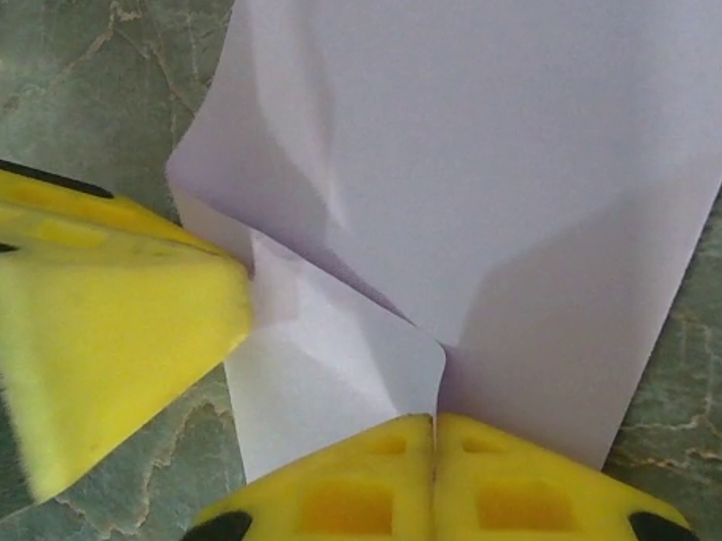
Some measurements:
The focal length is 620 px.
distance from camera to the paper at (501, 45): 9.0 cm
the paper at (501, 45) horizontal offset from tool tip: right 0.9 cm
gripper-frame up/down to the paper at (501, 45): up 5.5 cm
